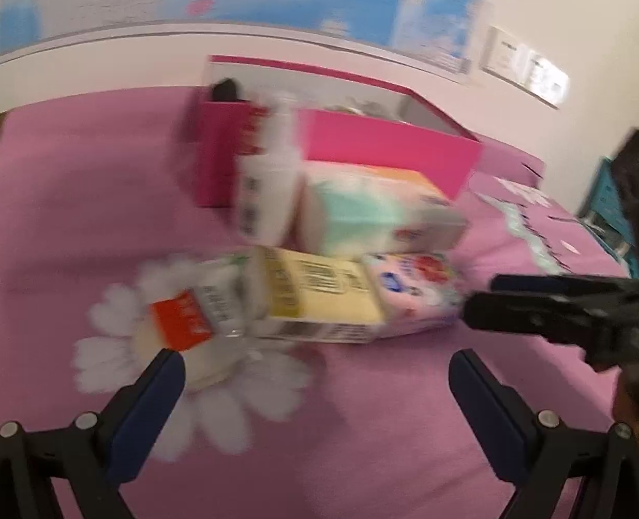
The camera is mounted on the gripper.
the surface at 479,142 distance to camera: 29.0 cm.
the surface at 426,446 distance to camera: 14.3 cm.
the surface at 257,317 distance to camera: 15.4 cm.
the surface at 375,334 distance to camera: 18.4 cm.
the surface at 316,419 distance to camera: 14.7 cm.
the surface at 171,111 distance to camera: 35.0 cm.
